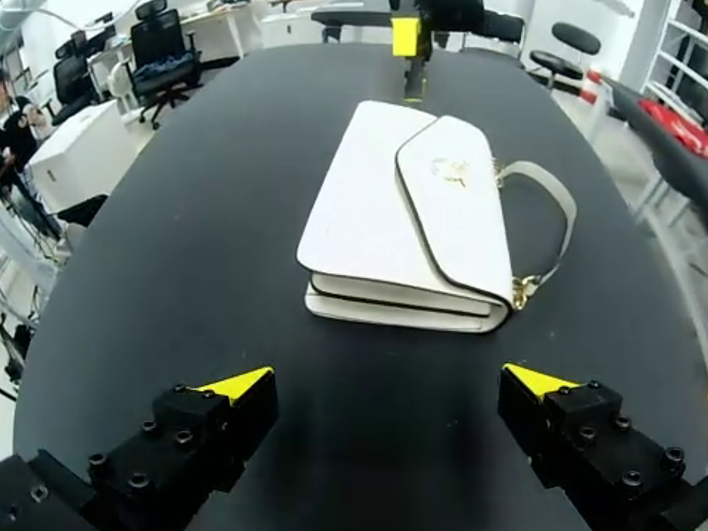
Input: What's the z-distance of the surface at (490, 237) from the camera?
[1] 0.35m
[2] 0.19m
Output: 2
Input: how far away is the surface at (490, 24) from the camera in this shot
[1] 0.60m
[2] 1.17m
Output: 2
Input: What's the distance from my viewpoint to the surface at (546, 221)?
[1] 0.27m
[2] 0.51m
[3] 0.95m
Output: 1
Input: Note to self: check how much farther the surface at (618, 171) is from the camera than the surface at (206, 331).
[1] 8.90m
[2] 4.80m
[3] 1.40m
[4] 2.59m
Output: 3
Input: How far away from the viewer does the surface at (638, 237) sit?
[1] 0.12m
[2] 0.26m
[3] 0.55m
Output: 2
